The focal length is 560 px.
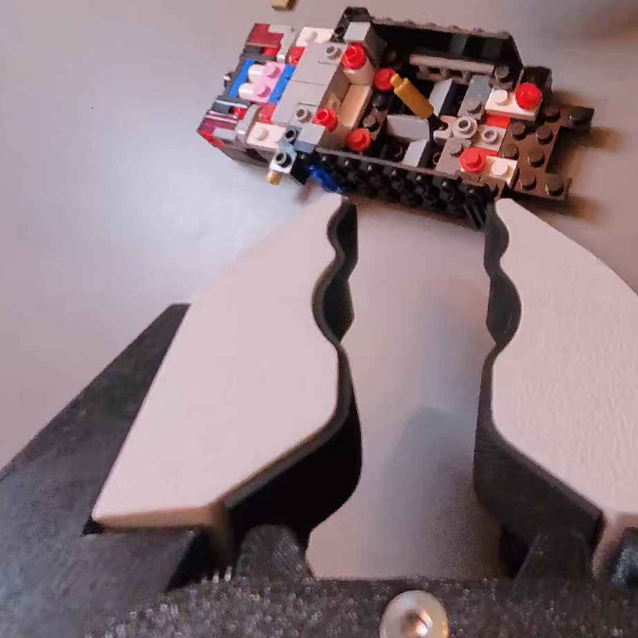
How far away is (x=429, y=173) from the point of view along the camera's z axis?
5.99 inches

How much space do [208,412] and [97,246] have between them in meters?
0.17

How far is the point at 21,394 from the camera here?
0.748 feet

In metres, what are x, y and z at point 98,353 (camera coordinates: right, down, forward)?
(-0.073, 0.009, 0.218)

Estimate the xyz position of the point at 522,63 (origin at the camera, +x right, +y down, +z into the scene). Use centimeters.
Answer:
(7.0, -8.8, 17.0)

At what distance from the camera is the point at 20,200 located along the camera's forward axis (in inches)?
10.24

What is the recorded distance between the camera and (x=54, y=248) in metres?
0.24

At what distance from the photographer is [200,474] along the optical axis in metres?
0.07

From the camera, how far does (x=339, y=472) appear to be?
0.08 meters

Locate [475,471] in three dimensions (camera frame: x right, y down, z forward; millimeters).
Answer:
(23, 21, 79)

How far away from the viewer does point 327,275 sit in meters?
0.10

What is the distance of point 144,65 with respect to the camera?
252mm

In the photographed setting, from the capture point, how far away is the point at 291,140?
17.5 cm
